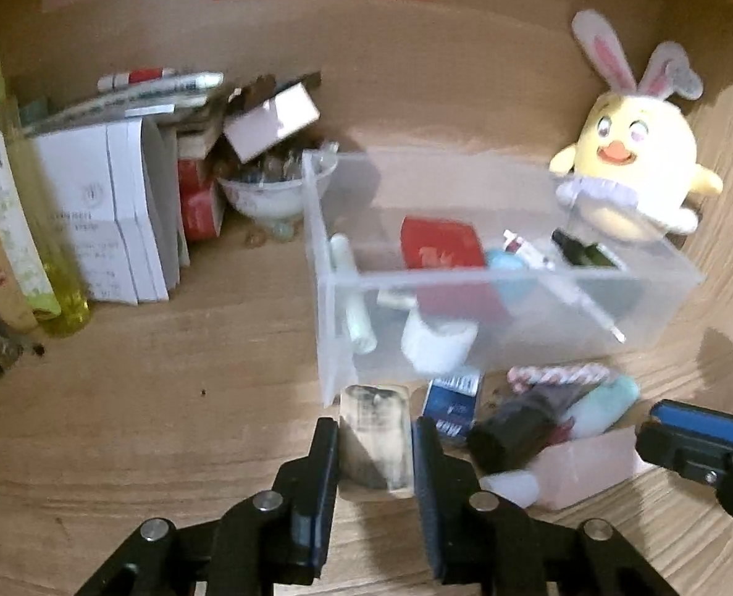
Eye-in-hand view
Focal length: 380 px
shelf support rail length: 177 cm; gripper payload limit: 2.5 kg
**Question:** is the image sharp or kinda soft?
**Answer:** Kinda soft, fine detail is smeared

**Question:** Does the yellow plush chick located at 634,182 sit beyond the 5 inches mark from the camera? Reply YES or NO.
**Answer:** YES.

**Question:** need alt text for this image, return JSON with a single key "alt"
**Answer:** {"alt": "Robot gripper at a small smudged block on a cluttered wooden shelf, near a clear plastic bin and a plush toy with bunny ears"}

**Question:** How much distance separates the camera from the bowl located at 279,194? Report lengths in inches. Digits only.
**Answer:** 11.1

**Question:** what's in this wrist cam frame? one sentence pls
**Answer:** A black two-jaw gripper is around a small pale block with dark smudges on a wooden surface, with a clear plastic bin of odds and ends, a yellow plush with bunny ears, a filled bowl and some papers behind it.

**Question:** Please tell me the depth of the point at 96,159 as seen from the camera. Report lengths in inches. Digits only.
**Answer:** 6.9

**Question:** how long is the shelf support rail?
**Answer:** 177 cm

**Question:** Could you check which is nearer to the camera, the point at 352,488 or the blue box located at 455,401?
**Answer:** point at 352,488

